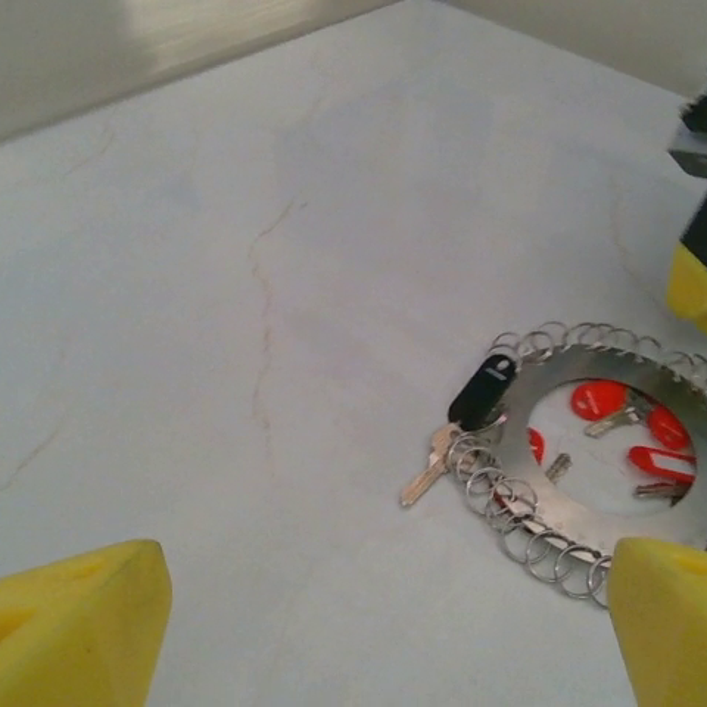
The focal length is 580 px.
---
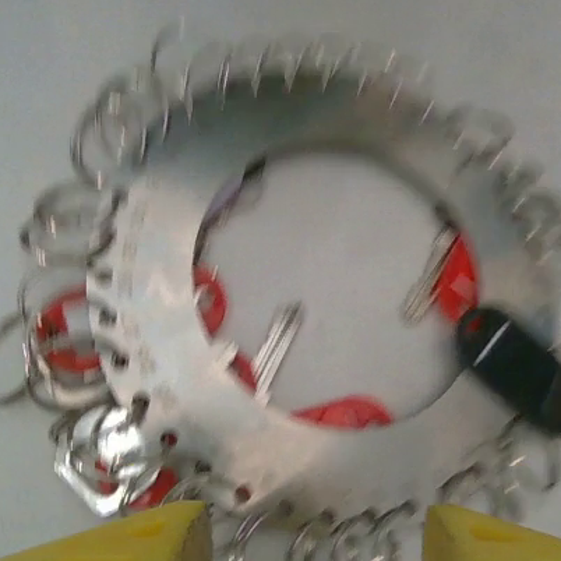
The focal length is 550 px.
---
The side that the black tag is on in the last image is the right.
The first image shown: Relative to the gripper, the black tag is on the right.
